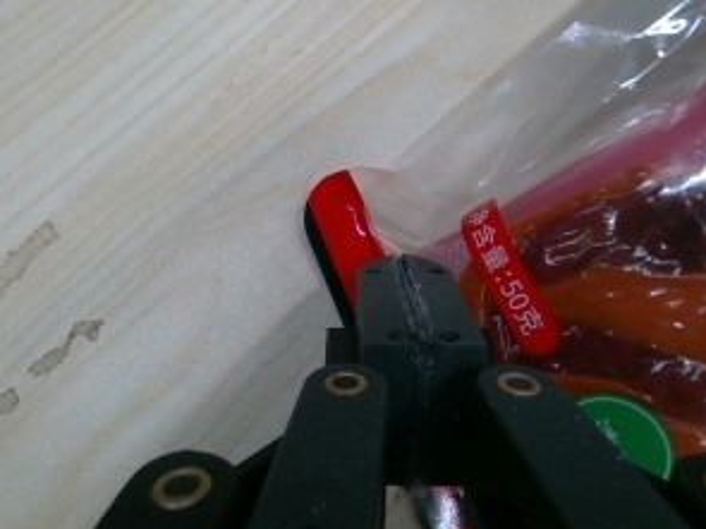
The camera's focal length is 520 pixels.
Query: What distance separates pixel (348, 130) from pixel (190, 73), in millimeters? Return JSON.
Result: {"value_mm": 44}
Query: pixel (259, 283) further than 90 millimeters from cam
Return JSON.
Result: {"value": true}
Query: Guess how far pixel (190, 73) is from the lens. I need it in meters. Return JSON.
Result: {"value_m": 0.133}
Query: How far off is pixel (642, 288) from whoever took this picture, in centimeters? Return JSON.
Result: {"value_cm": 9.3}
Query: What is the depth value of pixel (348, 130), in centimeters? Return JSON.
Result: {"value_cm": 12.6}
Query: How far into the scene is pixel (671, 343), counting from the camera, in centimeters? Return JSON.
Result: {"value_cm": 9.0}
